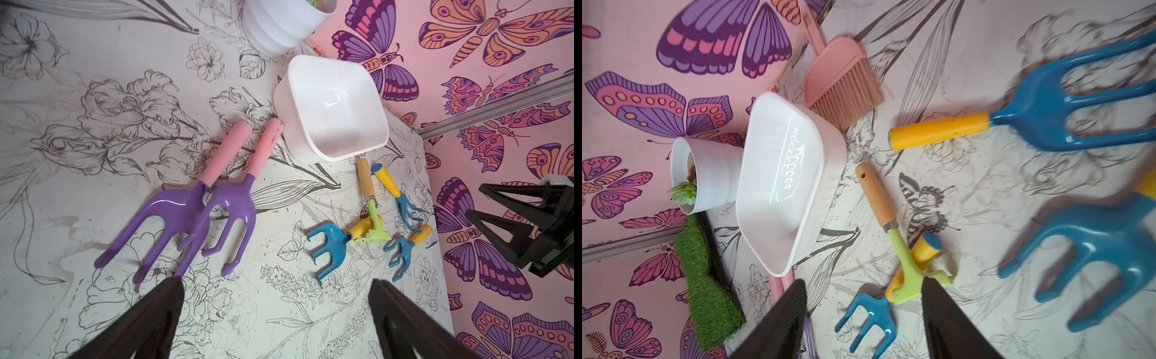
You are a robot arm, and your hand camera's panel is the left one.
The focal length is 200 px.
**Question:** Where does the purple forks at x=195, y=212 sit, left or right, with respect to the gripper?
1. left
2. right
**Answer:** 1

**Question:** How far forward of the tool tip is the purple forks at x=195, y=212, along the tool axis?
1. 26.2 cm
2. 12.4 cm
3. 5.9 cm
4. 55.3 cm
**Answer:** 2

